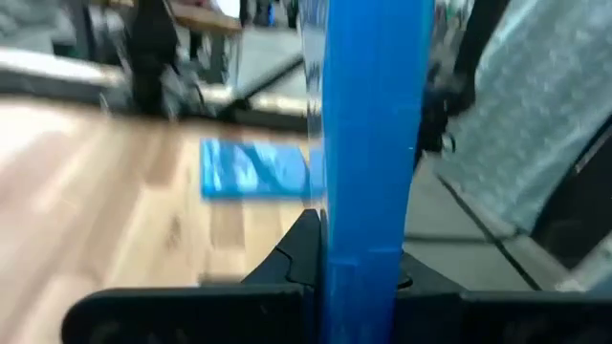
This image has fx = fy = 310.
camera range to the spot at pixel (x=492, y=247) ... 2.0 m.
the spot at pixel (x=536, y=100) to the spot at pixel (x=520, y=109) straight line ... 0.1 m.
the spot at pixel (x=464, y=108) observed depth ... 0.7 m.
